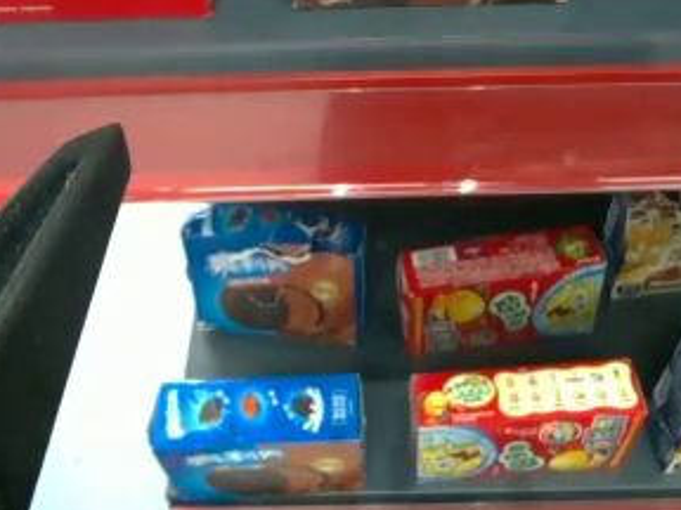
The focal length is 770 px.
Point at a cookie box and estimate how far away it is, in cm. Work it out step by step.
Location: (552, 416)
Endpoints: (416, 428), (645, 412)
Span in the image = √((645 - 416)² + (428 - 412)²) = 230 px
True span ≈ 14.7 cm
Distance = focal length × true span / span in the image = 770 × 14.7 / 230 = 49.2 cm
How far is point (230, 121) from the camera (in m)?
0.243
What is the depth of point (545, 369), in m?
0.514
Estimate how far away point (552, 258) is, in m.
0.567
